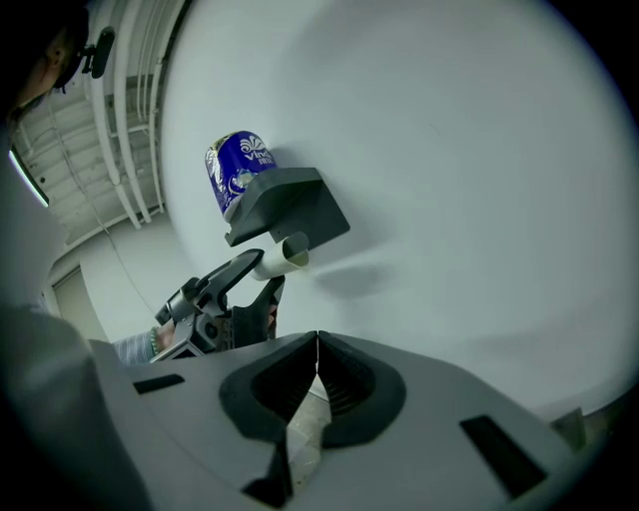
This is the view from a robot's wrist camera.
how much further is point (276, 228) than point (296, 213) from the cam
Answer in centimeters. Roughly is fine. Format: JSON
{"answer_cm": 5}

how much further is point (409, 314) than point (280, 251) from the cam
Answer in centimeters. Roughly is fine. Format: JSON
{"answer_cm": 3}

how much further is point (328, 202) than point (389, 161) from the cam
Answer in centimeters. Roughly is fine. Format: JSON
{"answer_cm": 6}

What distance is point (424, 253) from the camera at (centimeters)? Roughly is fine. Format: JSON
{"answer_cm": 16}

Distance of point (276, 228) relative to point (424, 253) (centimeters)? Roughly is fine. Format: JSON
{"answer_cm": 25}

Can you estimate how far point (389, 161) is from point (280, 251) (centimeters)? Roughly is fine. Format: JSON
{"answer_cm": 16}

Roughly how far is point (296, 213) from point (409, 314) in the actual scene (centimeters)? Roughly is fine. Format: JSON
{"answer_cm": 24}

